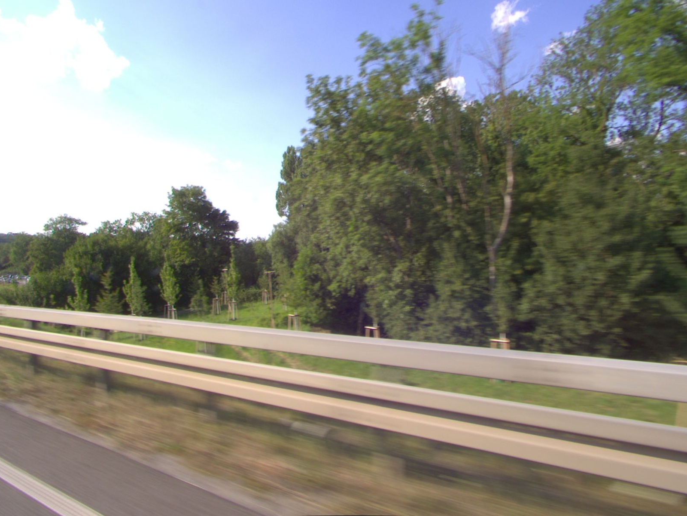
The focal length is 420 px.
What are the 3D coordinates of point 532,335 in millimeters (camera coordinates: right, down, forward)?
(9284, 3669, 20563)

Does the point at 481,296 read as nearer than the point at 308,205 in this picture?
Yes

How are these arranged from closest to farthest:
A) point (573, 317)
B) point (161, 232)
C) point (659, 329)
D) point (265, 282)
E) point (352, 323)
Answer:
point (573, 317)
point (659, 329)
point (352, 323)
point (265, 282)
point (161, 232)

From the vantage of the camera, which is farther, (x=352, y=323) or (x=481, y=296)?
(x=352, y=323)

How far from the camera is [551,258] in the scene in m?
18.7

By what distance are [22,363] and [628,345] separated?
950 inches

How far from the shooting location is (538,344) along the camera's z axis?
2064 centimetres

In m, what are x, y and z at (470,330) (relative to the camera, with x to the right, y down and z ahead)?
(6.65, 3.67, 21.92)

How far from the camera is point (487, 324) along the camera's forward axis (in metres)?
21.2

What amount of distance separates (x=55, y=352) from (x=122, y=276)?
4734 centimetres

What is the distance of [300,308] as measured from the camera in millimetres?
35177

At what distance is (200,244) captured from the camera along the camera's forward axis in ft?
201

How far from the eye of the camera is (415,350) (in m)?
28.9

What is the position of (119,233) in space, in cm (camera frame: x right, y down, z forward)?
(-2659, -274, 5042)

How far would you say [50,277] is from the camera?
43.2m

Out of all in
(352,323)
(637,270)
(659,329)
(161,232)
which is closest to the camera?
(637,270)

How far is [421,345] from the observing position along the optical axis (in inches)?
1163

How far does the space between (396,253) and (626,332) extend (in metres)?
14.8

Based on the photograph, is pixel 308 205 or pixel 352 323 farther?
pixel 352 323

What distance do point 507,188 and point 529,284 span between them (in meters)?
5.30

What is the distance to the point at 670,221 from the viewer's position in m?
26.7

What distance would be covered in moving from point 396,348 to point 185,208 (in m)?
42.5

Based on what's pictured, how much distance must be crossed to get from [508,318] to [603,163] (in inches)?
402
